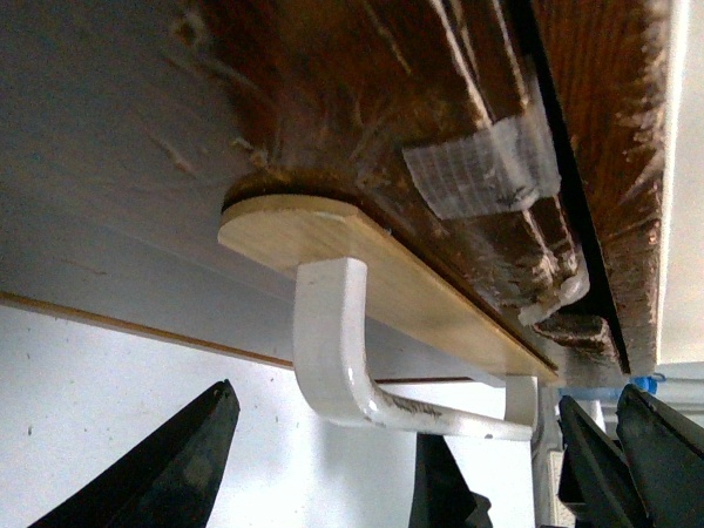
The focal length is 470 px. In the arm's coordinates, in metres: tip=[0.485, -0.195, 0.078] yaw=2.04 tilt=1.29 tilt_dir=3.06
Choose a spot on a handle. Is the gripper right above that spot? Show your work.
Handle: pixel (340, 376)
Spot straight below the gripper: (18, 425)
Gap right in the image ~ -0.026 m, ignoring height (the point only appears right of the landing spot because of the viewpoint)
Gap up in the image ~ -0.003 m
Image right, in the arm's axes = (cos(yaw), sin(yaw)) = (cos(2.04), sin(2.04)) = (-0.452, 0.892)
Image up, in the arm's axes = (-sin(yaw), cos(yaw)) = (-0.892, -0.452)
Move = gap right * image right + gap up * image up = -0.026 * (-0.452, 0.892) + (-0.003) * (-0.892, -0.452) = (0.014, -0.022) m
New position = tip + move = (0.485, -0.195) + (0.014, -0.022) = (0.499, -0.217) m
Length of the move = sqrt(0.014**2 + (-0.022)**2) = 0.026 m
Lined up (within 0.02 m)? 0.026 >= 0.02, so no
